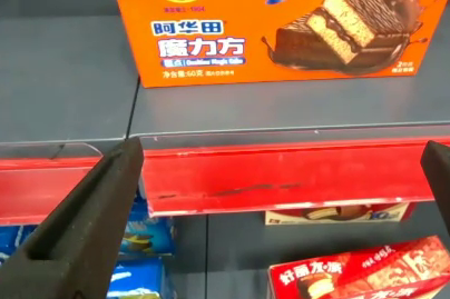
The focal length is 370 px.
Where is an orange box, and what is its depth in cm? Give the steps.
Location: (283, 18)
Edge pixels: (124, 25), (437, 25)
Span in pixels = 437 - 124 = 313 px
Real span ≈ 17.3 cm
Distance = focal length × real span / span in pixels = 370 × 17.3 / 313 = 20.5 cm
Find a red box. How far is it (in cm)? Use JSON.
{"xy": [361, 285], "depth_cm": 44.0}
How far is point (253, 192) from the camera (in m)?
0.21
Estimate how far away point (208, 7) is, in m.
0.19
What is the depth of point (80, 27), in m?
0.26
